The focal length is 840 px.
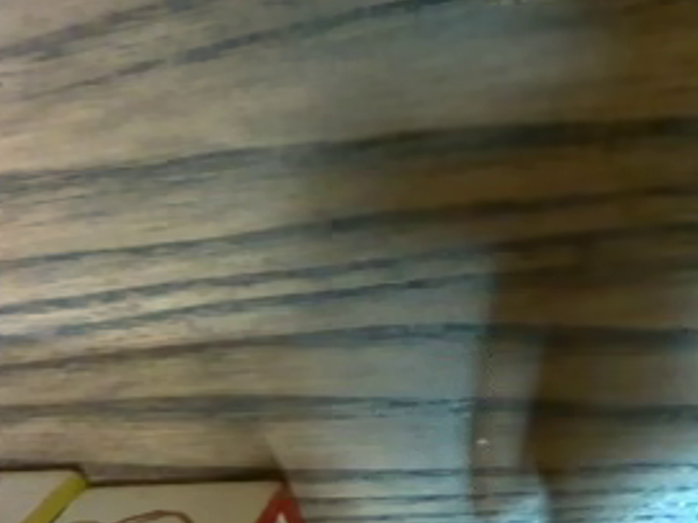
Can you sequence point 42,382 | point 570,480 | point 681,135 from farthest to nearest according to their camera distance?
point 42,382, point 570,480, point 681,135

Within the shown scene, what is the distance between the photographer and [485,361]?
9.2 cm

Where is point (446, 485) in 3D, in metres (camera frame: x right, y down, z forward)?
(0.012, 0.027, 0.101)

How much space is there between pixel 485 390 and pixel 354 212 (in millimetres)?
25

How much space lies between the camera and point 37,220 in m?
0.103

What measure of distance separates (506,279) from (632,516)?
34mm

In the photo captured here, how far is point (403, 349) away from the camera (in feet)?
0.310

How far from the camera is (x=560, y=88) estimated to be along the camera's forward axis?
0.076 metres

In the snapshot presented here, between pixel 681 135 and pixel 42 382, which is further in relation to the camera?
pixel 42 382

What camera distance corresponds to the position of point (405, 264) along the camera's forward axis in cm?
9.0

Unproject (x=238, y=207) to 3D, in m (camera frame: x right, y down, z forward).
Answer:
(-0.011, -0.006, 0.093)

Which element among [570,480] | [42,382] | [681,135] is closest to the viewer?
[681,135]

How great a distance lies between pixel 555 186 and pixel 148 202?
4.5 centimetres

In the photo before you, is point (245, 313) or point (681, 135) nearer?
point (681, 135)

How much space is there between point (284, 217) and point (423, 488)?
38 millimetres

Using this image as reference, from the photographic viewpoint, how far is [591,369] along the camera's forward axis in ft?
0.287

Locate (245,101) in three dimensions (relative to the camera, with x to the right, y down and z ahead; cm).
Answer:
(-1.0, -1.6, 8.8)

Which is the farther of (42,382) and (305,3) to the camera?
(42,382)

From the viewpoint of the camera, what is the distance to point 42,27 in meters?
0.092

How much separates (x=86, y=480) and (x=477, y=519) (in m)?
0.055

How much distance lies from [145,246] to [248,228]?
13 millimetres

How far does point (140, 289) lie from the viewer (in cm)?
10.3

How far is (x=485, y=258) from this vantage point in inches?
3.40
